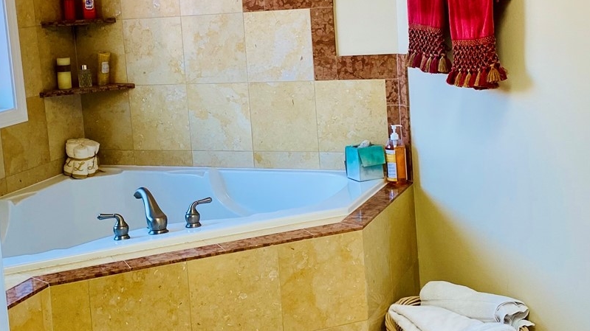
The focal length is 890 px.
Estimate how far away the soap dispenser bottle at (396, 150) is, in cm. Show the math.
Opposite edges: (394, 124), (397, 183)
Physical size ≈ 22.6 cm
Size in pixels = √((397 − 394)² + (183 − 124)²) = 59 px
Depth = focal length × physical size / size in pixels = 890 × 22.6 / 59 = 340.9 cm
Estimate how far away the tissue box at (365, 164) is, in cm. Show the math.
Opposite edges: (345, 162), (384, 162)
Physical size ≈ 15.3 cm
Size in pixels = 384 − 345 = 39 px
Depth = focal length × physical size / size in pixels = 890 × 15.3 / 39 = 349.2 cm
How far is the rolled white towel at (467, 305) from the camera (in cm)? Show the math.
Opposite edges: (420, 290), (527, 316)
Physical size ≈ 36.2 cm
Size in pixels = √((527 − 420)² + (316 − 290)²) = 110 px
Depth = focal length × physical size / size in pixels = 890 × 36.2 / 110 = 292.9 cm
